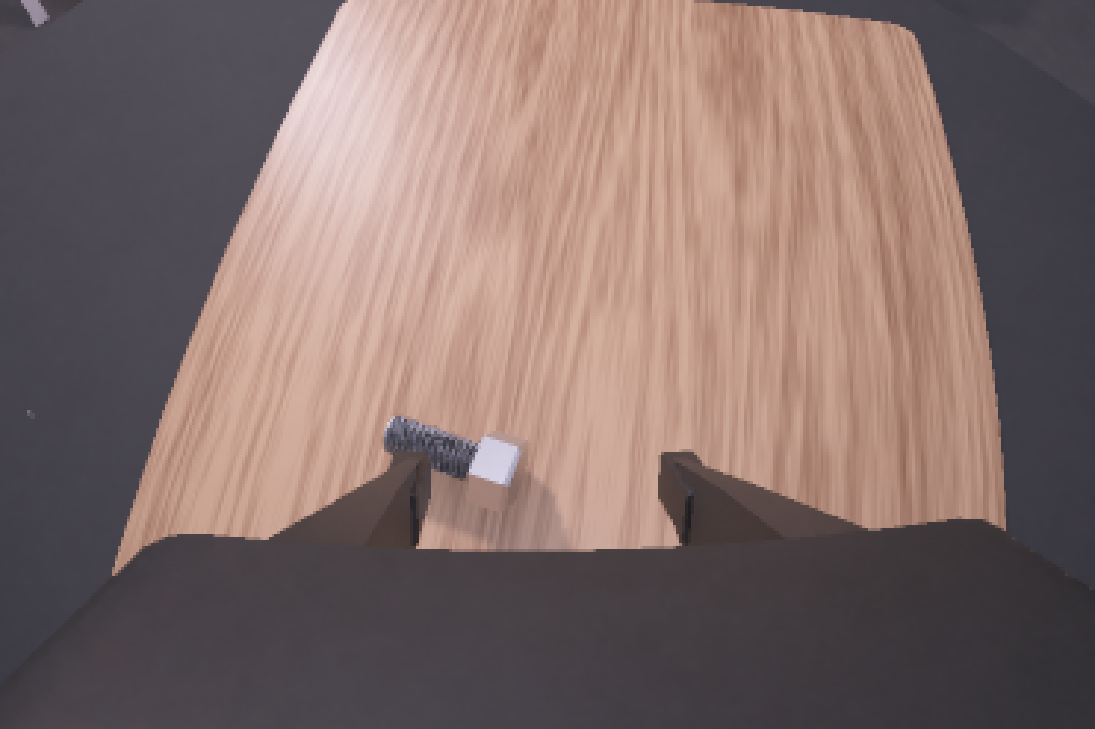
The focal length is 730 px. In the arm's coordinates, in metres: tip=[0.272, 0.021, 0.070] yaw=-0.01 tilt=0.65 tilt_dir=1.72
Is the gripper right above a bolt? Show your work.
Bolt: pixel (464, 458)
Going straight down, the gripper lands at: (554, 516)
Gap right in the picture ≈ -0.023 m
Gap up in the picture ≈ 0.013 m
Picture right, in the arm's axes = (cos(yaw), sin(yaw)) = (cos(-0.01), sin(-0.01)) = (1.000, -0.010)
Picture up, in the arm's axes = (-sin(yaw), cos(yaw)) = (0.010, 1.000)
Move = gap right × picture right + gap up × picture up = -0.023 × (1.000, -0.010) + 0.013 × (0.010, 1.000) = (-0.023, 0.013) m
New position = tip + move = (0.272, 0.021) + (-0.023, 0.013) = (0.249, 0.034) m
Length of the move = √((-0.023)² + 0.013²) = 0.026 m
Lined up (within 0.02 m)? 0.026 ≥ 0.02, so no
